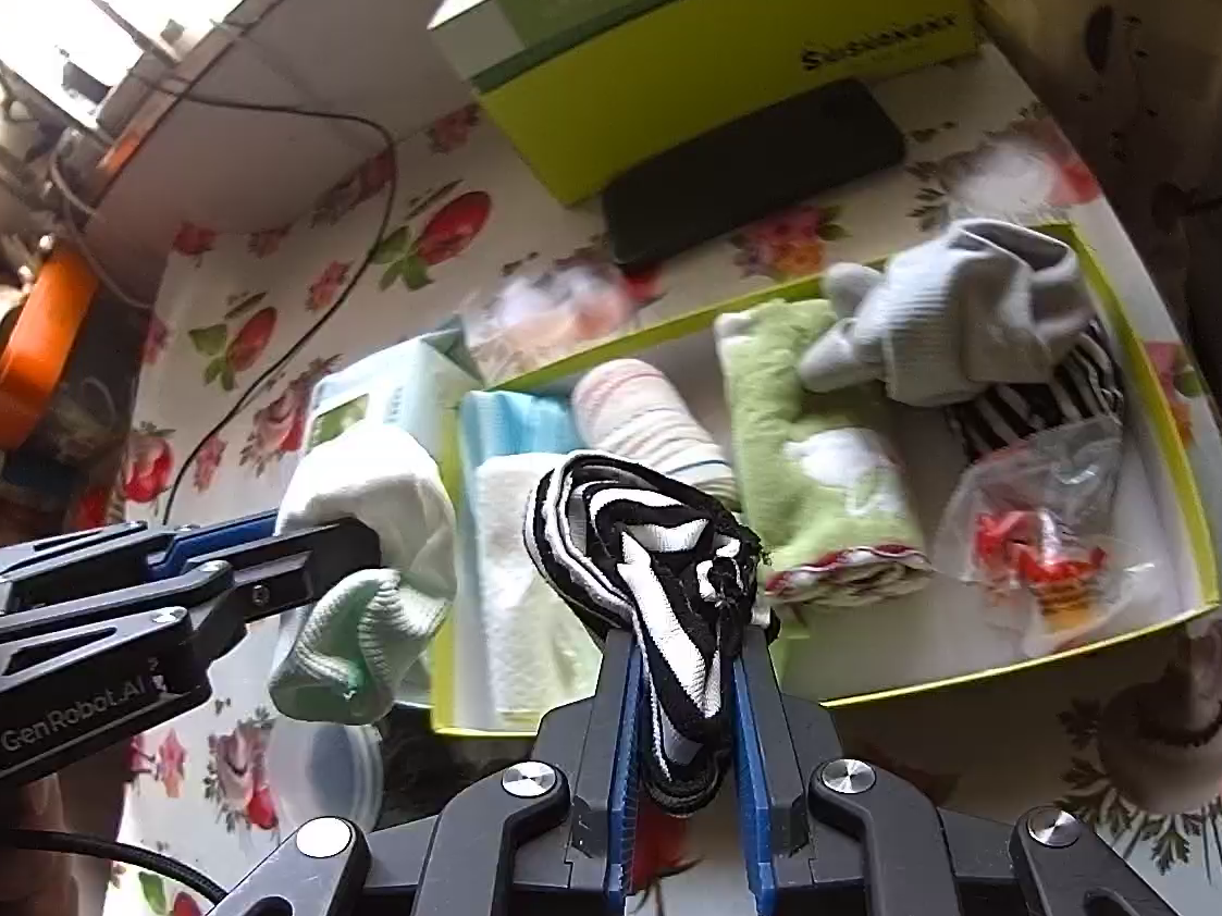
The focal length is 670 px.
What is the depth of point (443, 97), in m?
0.477
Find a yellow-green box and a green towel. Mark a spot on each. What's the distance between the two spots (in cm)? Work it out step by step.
Yellow-green box: pixel (875, 3), depth ≈ 27.9 cm
Green towel: pixel (815, 465), depth ≈ 21.4 cm
Offset in the image plane ≈ 25.3 cm
Depth offset = 27.9 - 21.4 = 6.5 cm
Distance = √(offset in the image plane² + depth offset²) = √(25.3² + 6.5²) = 26.1 cm
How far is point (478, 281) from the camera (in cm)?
39.2
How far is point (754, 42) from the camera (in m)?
0.297
